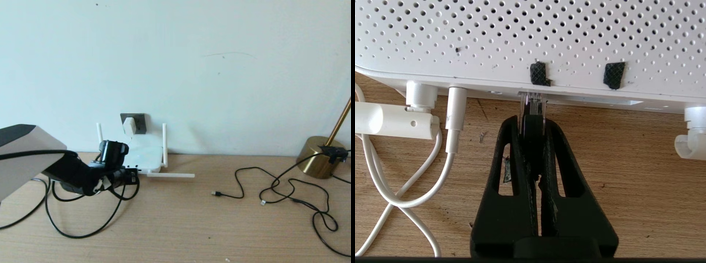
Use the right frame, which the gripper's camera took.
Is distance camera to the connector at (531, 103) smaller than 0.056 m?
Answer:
No
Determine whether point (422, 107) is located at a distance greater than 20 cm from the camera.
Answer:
No
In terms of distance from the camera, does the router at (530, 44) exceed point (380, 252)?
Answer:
No
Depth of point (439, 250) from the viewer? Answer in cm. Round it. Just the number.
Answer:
14
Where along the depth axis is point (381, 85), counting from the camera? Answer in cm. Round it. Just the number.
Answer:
14
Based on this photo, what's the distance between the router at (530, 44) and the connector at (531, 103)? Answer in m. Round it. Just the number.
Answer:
0.03
